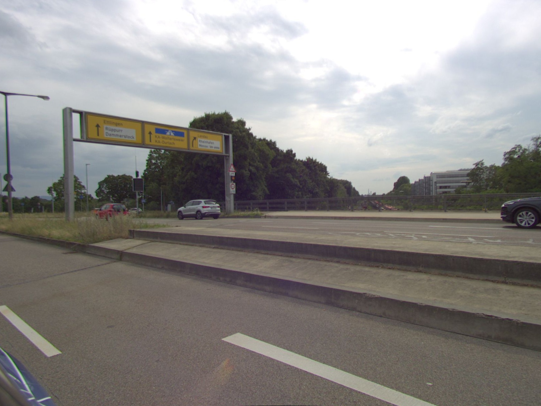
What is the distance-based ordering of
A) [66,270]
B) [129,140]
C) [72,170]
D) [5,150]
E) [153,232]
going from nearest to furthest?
[66,270], [153,232], [72,170], [129,140], [5,150]

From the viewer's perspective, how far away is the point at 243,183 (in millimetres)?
41632

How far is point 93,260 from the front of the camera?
1089cm

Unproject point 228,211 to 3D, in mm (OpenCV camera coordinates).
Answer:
(-3619, 758, 29423)

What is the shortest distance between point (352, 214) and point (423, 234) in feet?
41.6

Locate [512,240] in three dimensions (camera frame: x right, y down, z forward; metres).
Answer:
(6.53, 0.97, 8.85)

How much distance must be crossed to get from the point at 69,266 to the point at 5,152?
23082 mm

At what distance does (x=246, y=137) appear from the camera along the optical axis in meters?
40.7

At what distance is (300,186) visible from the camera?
63192mm

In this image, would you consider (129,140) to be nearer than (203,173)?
Yes

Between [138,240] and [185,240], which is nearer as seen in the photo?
[185,240]

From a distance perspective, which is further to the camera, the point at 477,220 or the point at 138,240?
the point at 477,220

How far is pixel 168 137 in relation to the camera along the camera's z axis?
25251 mm

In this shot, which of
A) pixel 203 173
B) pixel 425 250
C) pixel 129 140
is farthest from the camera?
pixel 203 173

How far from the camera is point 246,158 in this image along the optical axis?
131 ft

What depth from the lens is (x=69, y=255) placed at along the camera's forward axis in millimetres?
12528

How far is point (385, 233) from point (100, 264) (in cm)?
915

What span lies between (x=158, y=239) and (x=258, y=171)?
3308 cm

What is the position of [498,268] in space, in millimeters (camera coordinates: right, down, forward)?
(3252, 900, 4684)

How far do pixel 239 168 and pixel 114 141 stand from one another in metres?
20.1

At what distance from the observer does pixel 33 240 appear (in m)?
16.9

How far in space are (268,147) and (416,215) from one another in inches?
1563

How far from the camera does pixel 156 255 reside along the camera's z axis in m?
9.32
